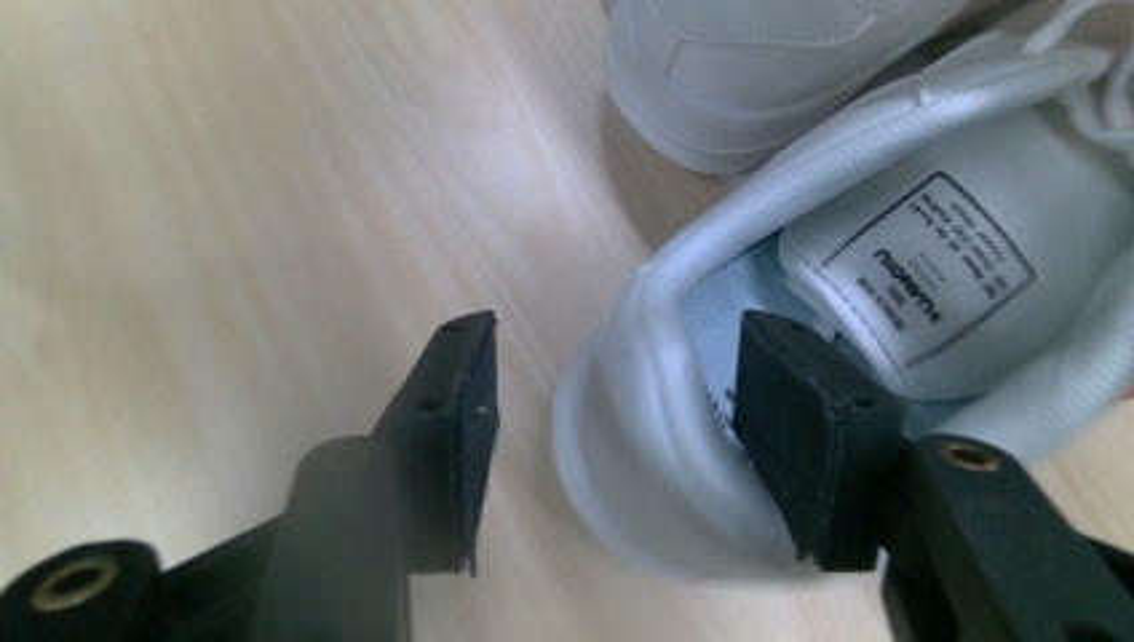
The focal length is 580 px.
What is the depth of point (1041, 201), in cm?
13.9
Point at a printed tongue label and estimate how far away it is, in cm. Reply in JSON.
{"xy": [926, 268], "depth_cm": 14.9}
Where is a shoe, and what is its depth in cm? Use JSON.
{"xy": [985, 145], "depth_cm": 14.3}
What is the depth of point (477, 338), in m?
0.10
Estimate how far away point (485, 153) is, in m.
0.23
